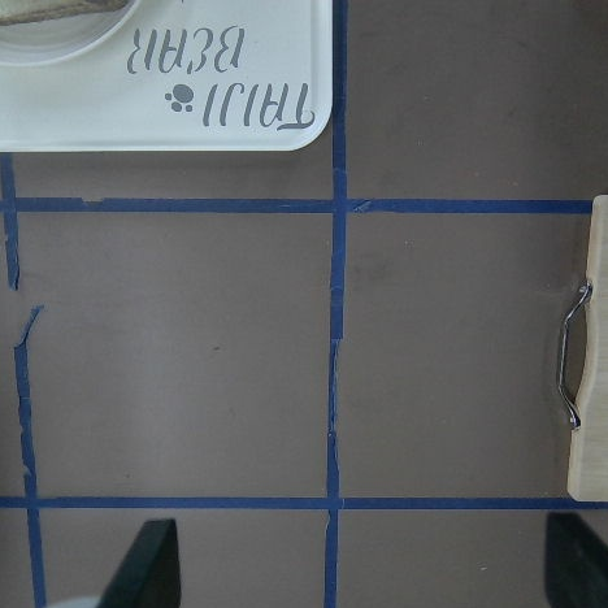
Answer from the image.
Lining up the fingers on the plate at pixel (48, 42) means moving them 20.0 cm to the left and 22.4 cm up.
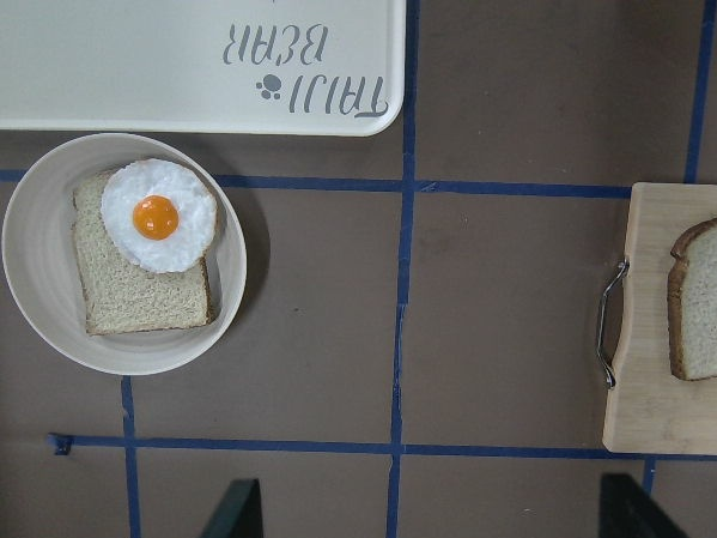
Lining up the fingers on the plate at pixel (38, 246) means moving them 30.5 cm to the left and 6.4 cm up.
